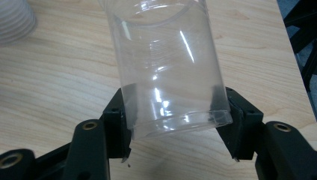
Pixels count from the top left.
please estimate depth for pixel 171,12 The depth is 0.078m.
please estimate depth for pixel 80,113 The depth is 0.149m.
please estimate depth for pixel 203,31 The depth is 0.079m.
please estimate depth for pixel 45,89 The depth is 0.156m.
